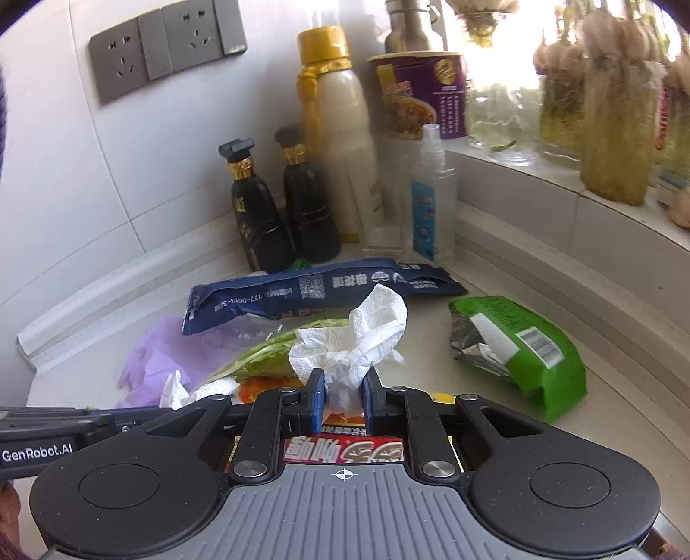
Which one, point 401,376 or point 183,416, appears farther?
point 401,376

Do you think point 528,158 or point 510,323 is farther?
point 528,158

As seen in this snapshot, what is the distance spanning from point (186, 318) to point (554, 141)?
14.54 inches

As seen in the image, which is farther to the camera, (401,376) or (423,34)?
(423,34)

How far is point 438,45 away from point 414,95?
0.088 metres

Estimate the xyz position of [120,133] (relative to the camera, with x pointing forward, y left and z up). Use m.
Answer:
(0.256, 0.251, 0.182)

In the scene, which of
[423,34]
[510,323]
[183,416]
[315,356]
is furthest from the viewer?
[423,34]

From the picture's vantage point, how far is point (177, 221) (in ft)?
1.123

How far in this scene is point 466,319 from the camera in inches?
8.13

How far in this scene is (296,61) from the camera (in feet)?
1.011

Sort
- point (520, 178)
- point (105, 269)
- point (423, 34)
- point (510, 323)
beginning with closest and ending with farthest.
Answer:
point (510, 323)
point (520, 178)
point (423, 34)
point (105, 269)

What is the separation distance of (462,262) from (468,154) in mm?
109

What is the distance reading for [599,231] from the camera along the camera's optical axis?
0.177m

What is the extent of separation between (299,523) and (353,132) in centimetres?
33.5

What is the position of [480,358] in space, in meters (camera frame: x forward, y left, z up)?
(0.199, -0.089, -0.041)

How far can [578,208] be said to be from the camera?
0.612 ft

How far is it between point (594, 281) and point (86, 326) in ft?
1.796

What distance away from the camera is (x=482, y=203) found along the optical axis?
0.272 m

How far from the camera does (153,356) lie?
0.251 meters

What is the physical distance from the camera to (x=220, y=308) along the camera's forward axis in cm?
25.0

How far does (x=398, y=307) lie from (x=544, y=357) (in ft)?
0.344

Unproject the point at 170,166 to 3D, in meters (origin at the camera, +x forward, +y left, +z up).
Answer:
(0.307, 0.202, 0.152)

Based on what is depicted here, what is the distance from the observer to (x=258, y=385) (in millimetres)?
200
